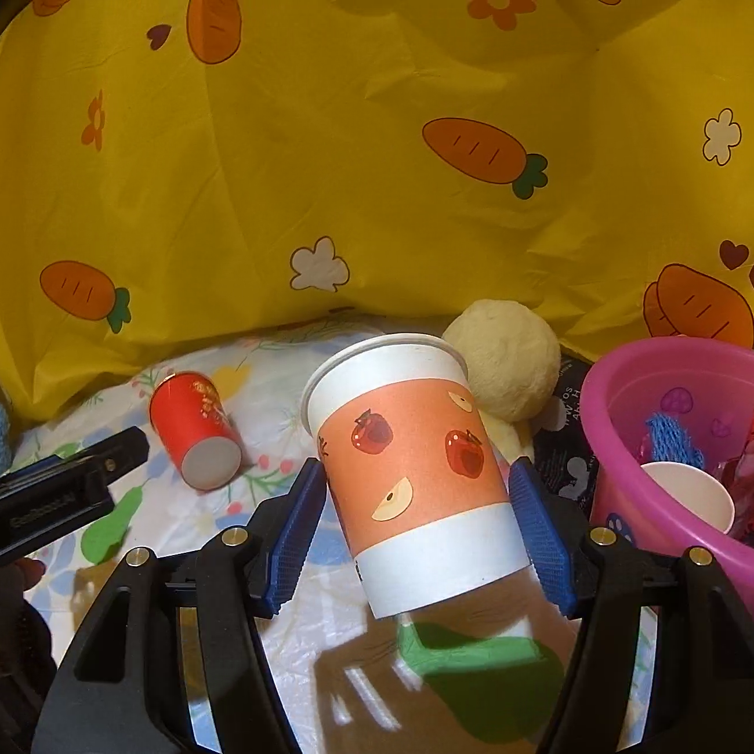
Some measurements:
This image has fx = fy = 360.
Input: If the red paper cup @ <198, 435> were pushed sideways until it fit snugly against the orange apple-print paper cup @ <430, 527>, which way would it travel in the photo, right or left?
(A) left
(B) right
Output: (B) right
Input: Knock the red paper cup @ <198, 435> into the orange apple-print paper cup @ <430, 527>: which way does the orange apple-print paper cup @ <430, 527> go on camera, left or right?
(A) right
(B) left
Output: (A) right
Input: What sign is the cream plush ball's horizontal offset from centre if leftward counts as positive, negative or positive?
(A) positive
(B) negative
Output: (B) negative
